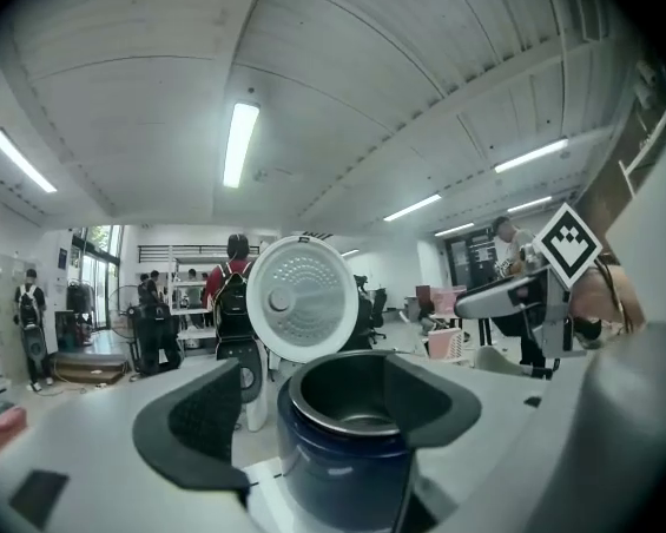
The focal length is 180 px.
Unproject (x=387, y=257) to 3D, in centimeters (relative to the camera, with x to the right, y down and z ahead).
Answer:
(172.3, -28.5, 558.7)

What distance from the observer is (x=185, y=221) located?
2545 mm

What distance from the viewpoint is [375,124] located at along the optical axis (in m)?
1.736

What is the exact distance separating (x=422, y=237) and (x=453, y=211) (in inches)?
47.14

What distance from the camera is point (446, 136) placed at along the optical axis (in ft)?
6.152

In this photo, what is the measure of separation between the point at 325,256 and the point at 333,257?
19 millimetres

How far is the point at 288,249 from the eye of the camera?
1.188ft

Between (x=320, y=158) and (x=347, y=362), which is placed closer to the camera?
(x=347, y=362)

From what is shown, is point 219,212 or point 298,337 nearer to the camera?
point 298,337

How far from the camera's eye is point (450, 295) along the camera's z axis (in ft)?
5.989

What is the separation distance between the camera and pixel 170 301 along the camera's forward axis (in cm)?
187.1

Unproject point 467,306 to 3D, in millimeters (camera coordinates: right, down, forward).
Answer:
(168, 47, 193)

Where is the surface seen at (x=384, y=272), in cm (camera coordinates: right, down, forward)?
(166.2, 20.1, 563.3)

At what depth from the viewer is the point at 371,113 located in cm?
158.1

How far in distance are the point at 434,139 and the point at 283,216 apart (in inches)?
122.12

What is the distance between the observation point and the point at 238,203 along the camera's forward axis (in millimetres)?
2914

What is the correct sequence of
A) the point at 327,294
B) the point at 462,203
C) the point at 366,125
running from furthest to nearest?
the point at 462,203 > the point at 366,125 > the point at 327,294

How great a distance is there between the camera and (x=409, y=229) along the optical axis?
523.1 cm

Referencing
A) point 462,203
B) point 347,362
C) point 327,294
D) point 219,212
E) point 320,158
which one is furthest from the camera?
point 462,203

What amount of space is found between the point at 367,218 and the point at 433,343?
3.836 metres

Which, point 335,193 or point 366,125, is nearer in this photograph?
point 366,125

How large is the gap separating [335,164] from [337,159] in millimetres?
99

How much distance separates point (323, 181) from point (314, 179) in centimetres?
16.6
